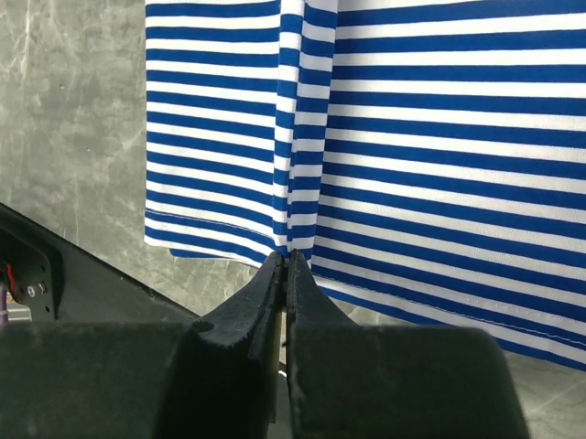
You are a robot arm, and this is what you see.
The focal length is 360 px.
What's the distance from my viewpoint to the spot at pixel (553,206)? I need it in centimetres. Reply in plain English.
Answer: The depth of the spot at pixel (553,206) is 11.9 cm.
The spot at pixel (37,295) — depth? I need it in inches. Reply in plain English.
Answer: The z-distance from the camera to the spot at pixel (37,295) is 12.1 in.
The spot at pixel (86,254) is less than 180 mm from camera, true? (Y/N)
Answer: N.
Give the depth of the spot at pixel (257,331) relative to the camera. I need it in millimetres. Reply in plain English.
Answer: The range from the camera to the spot at pixel (257,331) is 73 mm.
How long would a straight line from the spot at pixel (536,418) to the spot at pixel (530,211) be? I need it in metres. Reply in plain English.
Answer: The spot at pixel (536,418) and the spot at pixel (530,211) sit about 0.085 m from each other.
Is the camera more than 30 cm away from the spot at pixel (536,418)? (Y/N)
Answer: N.
